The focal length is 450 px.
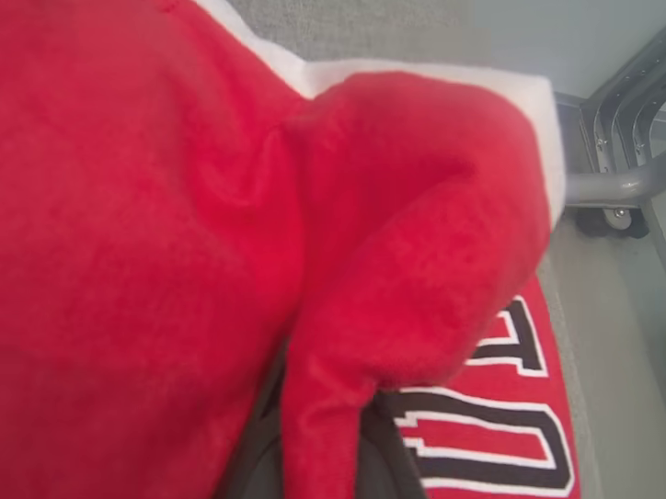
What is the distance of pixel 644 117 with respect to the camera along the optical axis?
0.671 m

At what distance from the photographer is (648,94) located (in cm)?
64.7

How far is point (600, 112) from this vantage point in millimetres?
671

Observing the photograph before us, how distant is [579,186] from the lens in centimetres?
59.6

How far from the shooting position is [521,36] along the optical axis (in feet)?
1.910

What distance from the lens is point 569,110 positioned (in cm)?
67.8

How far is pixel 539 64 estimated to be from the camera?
0.613 m

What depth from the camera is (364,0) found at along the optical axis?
0.230 m
